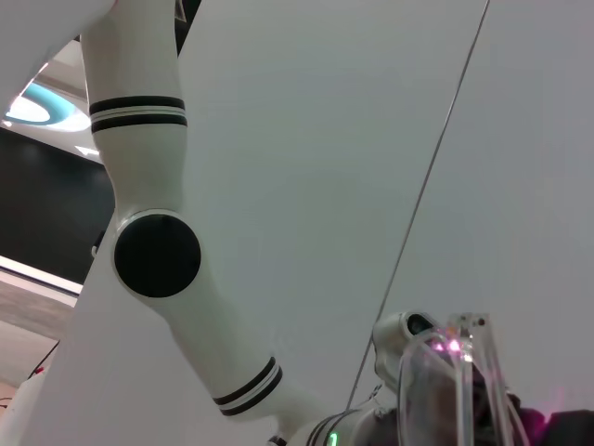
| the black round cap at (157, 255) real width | 6 centimetres |
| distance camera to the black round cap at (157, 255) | 38 centimetres |
